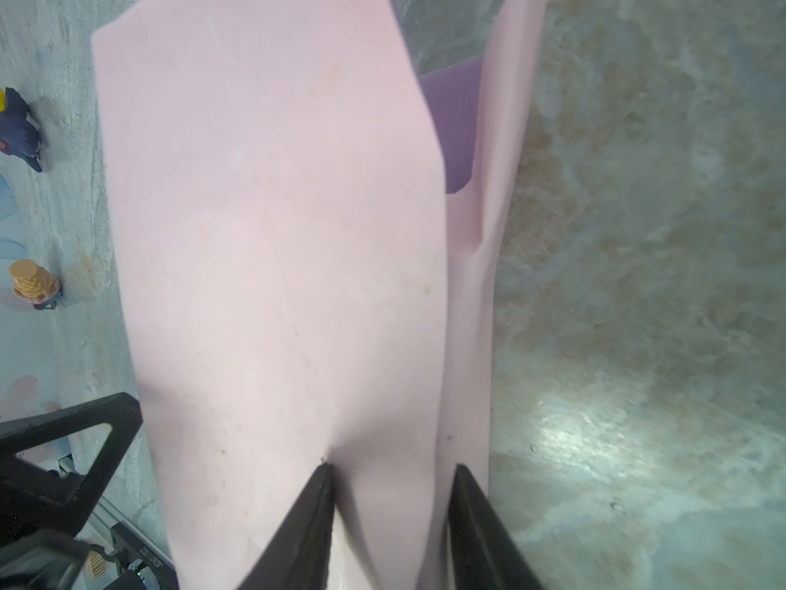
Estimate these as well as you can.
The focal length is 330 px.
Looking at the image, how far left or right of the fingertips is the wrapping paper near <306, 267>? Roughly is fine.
2 cm to the left.

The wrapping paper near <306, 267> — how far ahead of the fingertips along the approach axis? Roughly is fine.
Approx. 1 cm.

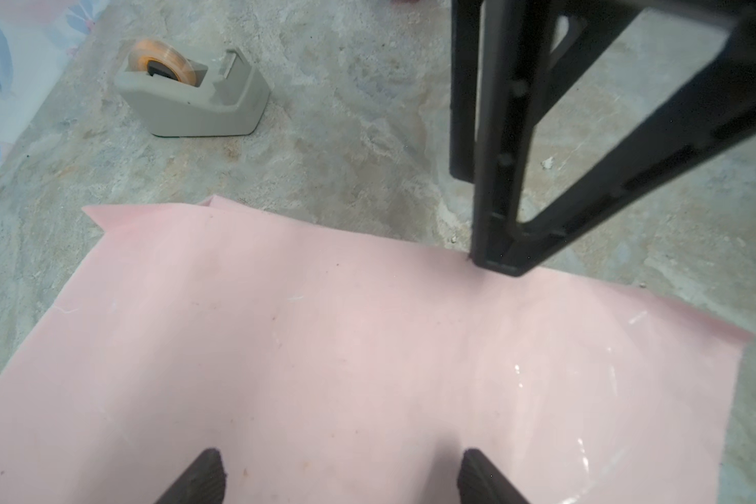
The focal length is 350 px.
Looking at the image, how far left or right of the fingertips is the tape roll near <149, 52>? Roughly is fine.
15 cm to the left.

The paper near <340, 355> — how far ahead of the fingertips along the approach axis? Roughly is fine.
Approx. 3 cm.

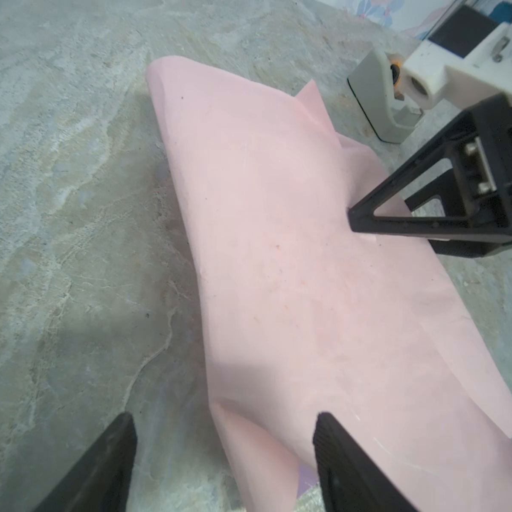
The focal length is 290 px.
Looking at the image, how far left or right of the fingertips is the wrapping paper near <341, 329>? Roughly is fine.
6 cm to the right.

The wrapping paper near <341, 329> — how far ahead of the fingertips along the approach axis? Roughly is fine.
Approx. 6 cm.

